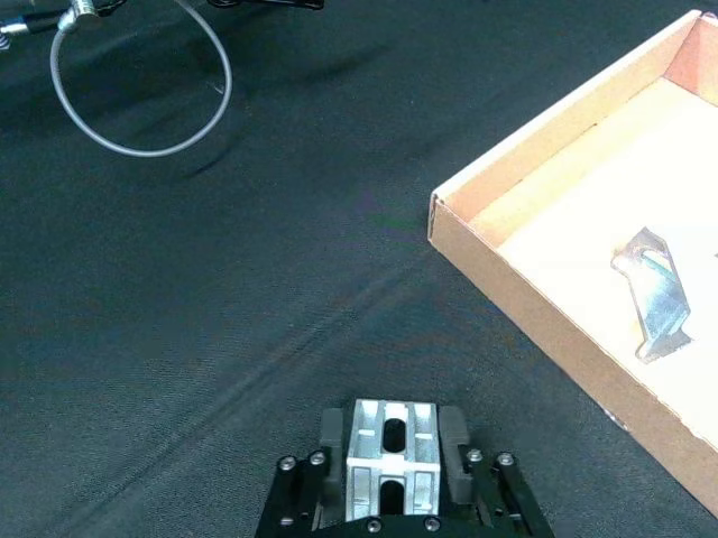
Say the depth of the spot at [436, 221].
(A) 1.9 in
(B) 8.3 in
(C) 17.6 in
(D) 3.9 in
(B)
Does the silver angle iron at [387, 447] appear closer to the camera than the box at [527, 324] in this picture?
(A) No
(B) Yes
(B)
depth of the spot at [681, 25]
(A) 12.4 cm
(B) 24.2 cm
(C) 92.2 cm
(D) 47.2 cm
(B)
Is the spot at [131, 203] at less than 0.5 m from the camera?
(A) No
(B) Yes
(B)
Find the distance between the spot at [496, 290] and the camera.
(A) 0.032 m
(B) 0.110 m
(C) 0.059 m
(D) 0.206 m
(D)
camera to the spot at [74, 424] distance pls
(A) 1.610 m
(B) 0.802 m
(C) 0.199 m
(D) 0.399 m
(C)
